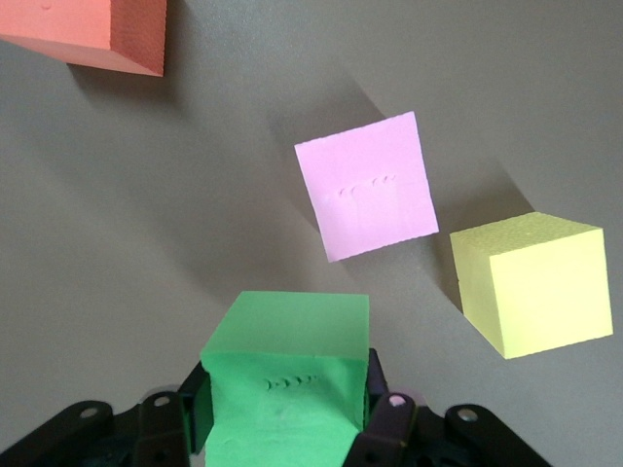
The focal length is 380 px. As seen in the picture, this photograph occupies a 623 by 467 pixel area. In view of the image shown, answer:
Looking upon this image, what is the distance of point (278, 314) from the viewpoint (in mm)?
158

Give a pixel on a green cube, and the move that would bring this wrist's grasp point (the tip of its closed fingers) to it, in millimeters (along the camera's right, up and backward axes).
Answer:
[287,379], offset (1, 13, 35)

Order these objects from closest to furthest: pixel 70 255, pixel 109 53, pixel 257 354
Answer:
pixel 257 354, pixel 109 53, pixel 70 255

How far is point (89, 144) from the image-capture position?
243 mm

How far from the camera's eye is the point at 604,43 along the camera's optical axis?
0.23 meters

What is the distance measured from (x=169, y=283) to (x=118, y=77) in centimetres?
13.8

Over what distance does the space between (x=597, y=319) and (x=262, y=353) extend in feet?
0.62

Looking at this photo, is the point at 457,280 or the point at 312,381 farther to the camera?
the point at 457,280

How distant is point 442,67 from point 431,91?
16 millimetres

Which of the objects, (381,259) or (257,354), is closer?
(257,354)

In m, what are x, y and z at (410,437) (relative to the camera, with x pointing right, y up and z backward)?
(0.024, -0.051, -0.095)

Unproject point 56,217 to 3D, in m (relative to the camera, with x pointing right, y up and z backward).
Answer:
(-0.174, 0.014, -0.253)

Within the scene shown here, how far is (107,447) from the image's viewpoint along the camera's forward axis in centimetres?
10.3

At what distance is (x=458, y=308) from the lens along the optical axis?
10.54 inches

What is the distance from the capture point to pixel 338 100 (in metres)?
0.24

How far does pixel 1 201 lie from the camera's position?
0.823ft

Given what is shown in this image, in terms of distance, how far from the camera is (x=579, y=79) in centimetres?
23.5

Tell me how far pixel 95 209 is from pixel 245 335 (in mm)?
174
